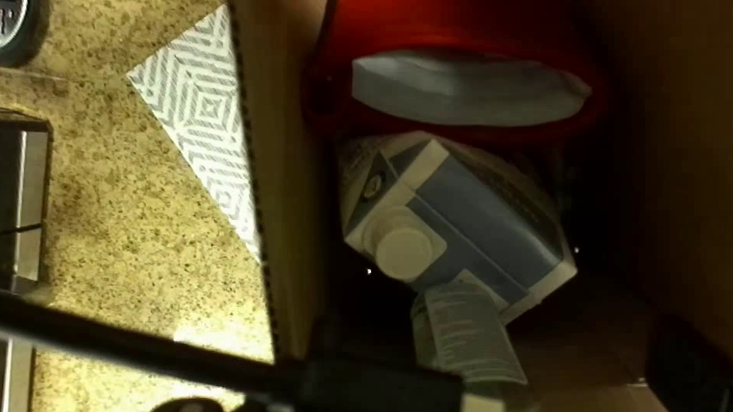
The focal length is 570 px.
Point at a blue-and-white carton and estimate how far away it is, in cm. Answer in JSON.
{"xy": [462, 217], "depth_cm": 24.0}
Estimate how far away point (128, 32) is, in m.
0.428
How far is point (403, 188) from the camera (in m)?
0.236
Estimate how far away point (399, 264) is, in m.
0.239
